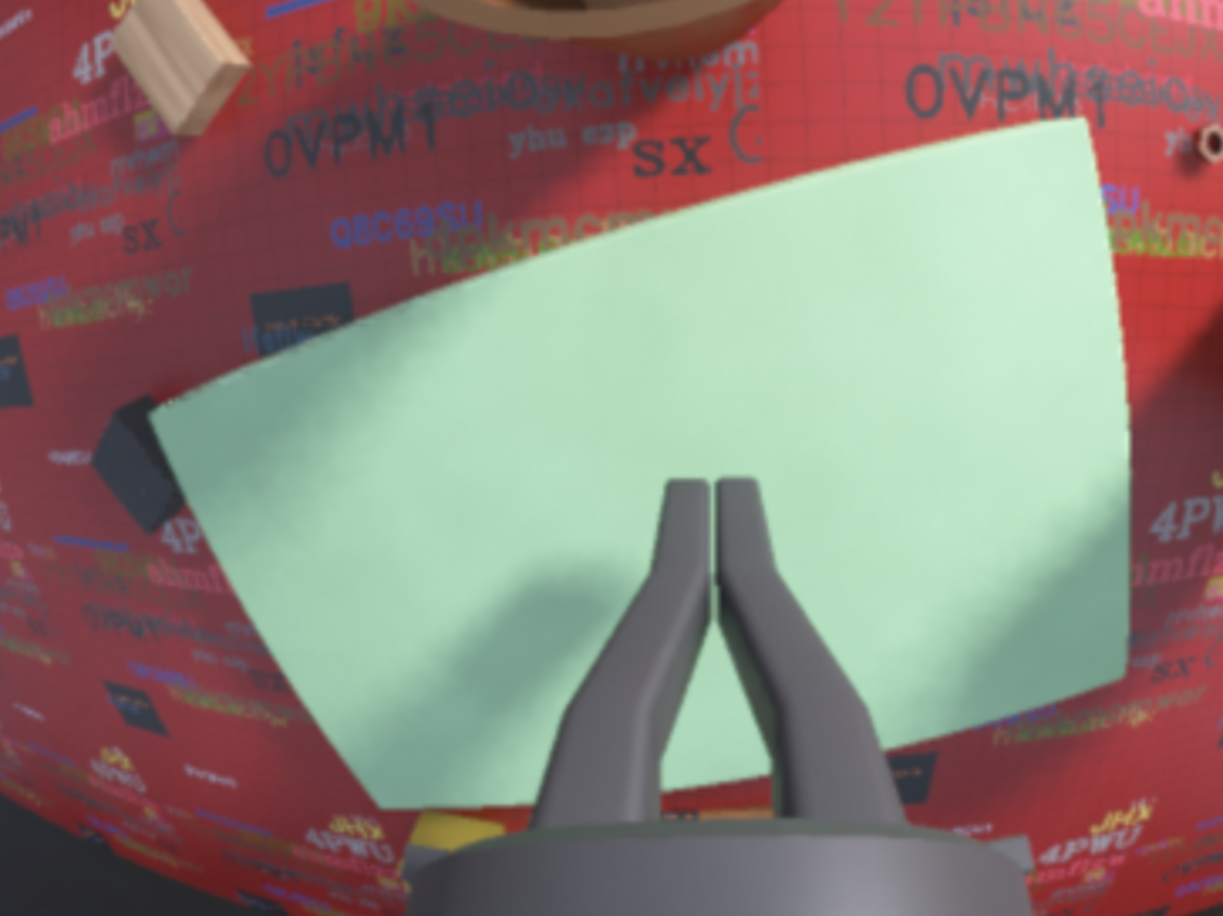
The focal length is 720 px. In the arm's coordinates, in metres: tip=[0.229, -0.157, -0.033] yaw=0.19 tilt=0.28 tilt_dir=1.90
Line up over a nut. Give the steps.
Nut: pixel (1217, 143)
Going straight down, the gripper lands at: (714, 473)
Gap right in the image ≈ 0.140 m
Gap up in the image ≈ 0.084 m
Image right, in the arm's axes = (cos(yaw), sin(yaw)) = (cos(0.19), sin(0.19)) = (0.982, 0.189)
Image up, in the arm's axes = (-sin(yaw), cos(yaw)) = (-0.189, 0.982)
Move = gap right · image right + gap up · image up = 0.140 · (0.982, 0.189) + 0.084 · (-0.189, 0.982) = (0.122, 0.109) m
New position = tip + move = (0.229, -0.157) + (0.122, 0.109) = (0.351, -0.048) m
Distance to move = √(0.122² + 0.109²) = 0.164 m
Already lined up (within 0.02 m)? 0.164 ≥ 0.02, so no
